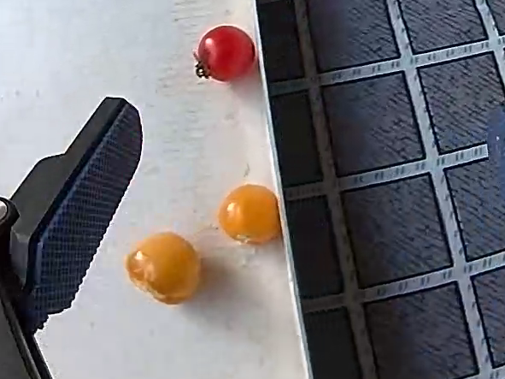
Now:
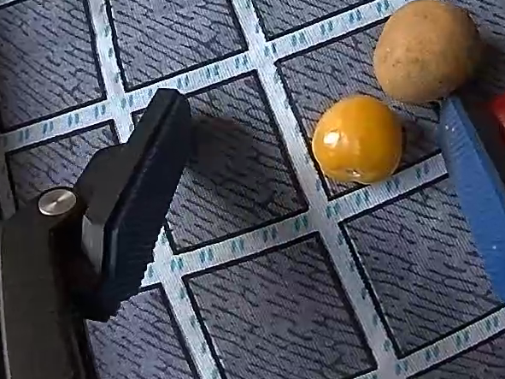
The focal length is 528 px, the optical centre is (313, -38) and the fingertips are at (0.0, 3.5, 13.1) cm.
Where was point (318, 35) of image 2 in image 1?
out of view
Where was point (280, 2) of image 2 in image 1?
out of view
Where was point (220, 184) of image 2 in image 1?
[469, 114]
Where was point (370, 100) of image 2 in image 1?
out of view
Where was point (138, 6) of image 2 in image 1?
[420, 5]
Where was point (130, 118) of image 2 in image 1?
[415, 70]
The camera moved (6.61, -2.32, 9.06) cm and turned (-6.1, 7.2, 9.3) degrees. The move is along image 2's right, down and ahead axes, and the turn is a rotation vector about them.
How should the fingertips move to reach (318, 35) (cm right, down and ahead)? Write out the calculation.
Match in image 1: out of view, so can't triangulate
Depth by eye ≈ 13.4 cm
Right of the camera = (x - centre x) * depth / focal length = (318 - 313) * 13.4 / 528 = 0.1 cm
Down from the camera = (y - centre y) * depth / focal length = (35 - (-38)) * 13.4 / 528 = 1.9 cm
Offset = (right, down, depth) - fingertips = (0.1, 1.9, 13.4) - (0.0, 3.5, 13.1) = (0.1, -1.6, 0.3) cm
Between the fingers? maybe
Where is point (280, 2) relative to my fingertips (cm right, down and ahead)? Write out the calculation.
Match in image 1: out of view, so can't triangulate
Depth by eye ≈ 13.9 cm
Right of the camera = (x - centre x) * depth / focal length = (280 - 313) * 13.9 / 528 = -0.9 cm
Down from the camera = (y - centre y) * depth / focal length = (2 - (-38)) * 13.9 / 528 = 1.1 cm
Offset = (right, down, depth) - fingertips = (-0.9, 1.1, 13.9) - (0.0, 3.5, 13.1) = (-0.9, -2.4, 0.8) cm
Between the fingers? no
